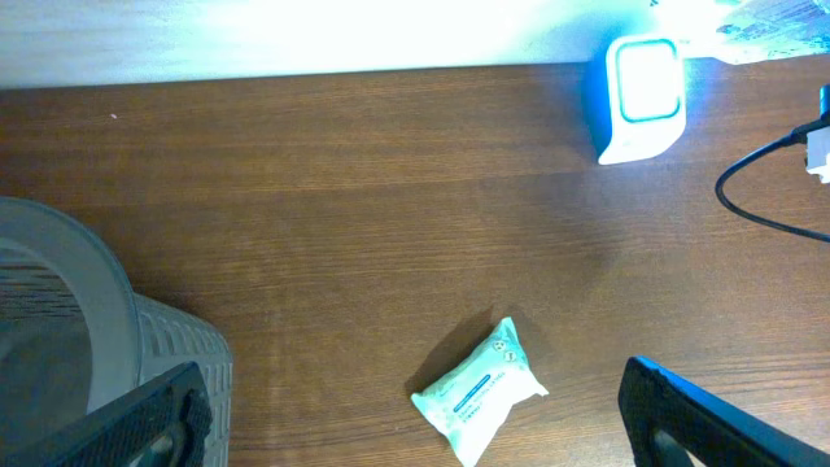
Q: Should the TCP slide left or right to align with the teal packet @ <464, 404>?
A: Right
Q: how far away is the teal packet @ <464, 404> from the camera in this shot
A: ~41.6cm
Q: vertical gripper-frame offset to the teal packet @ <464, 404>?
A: 26.1cm down
